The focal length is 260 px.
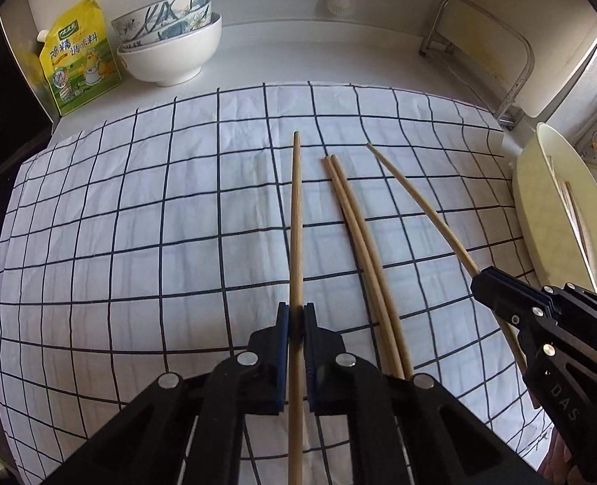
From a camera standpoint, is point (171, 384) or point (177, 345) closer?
point (171, 384)

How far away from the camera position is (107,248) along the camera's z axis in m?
0.162

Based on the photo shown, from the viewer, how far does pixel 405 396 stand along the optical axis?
65mm

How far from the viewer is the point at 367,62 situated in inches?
11.98

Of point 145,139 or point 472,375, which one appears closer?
point 472,375

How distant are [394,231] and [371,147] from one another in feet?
0.281

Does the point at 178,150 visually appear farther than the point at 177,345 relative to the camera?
Yes

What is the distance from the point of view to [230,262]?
0.166 metres

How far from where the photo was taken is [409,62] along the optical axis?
1.077 feet

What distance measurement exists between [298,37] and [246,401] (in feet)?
1.469

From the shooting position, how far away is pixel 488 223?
0.200m

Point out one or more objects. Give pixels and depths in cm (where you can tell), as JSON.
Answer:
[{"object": "white checked cloth", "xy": [151, 226], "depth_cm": 17.2}, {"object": "metal rack", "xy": [494, 23]}, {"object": "yellow seasoning pouch", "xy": [77, 56]}]

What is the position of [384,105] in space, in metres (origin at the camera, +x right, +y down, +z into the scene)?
(0.092, -0.146, 0.231)

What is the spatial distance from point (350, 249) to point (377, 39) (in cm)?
40.7

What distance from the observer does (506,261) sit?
18.6 cm

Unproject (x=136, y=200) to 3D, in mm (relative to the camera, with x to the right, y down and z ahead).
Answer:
(-136, -36, 179)

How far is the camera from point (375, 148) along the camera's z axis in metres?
0.217

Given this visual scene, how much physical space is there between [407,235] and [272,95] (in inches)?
7.09
